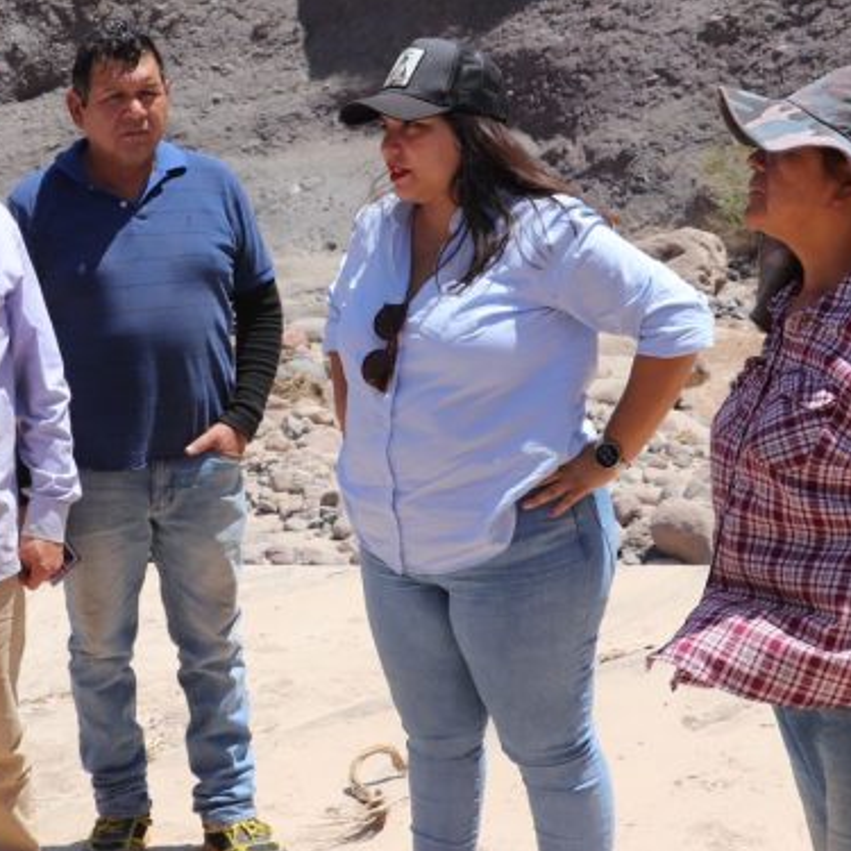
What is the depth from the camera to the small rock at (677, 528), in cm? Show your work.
Edges: (682, 498), (682, 563)
Physical size parallel to the image plane ~ 23.6 cm
Size in the image = 563 - 498 = 65 px
Focal length ~ 1860 px
Distance from the camera = focal length * physical size / size in the image = 1860 * 23.6 / 65 = 675.3 cm
